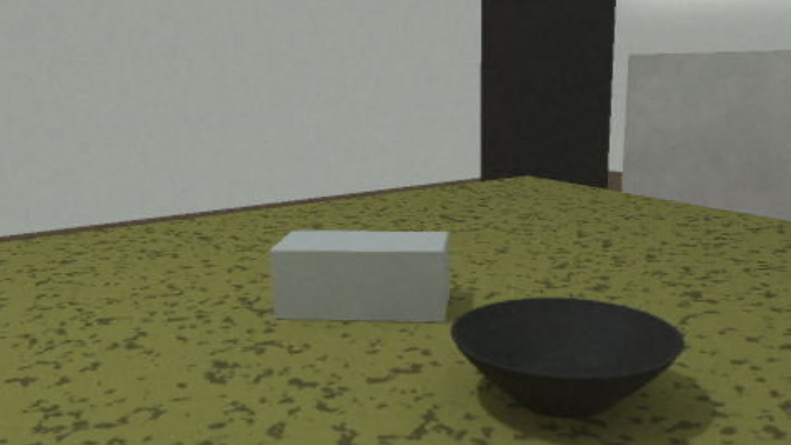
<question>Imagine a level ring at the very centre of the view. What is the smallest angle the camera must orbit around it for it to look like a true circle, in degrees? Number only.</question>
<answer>78</answer>
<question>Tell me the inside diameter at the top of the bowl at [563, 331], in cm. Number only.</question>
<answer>7.9</answer>
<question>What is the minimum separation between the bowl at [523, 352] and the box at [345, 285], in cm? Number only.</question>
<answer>5.0</answer>
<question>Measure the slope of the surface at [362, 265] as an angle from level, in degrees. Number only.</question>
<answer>90</answer>
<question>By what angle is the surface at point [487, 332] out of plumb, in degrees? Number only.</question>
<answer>41</answer>
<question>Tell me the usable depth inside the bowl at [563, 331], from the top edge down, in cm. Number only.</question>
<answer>2.0</answer>
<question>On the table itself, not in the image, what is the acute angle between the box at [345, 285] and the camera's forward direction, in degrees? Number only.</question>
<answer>82</answer>
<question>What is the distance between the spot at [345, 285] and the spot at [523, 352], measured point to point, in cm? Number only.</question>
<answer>10.0</answer>
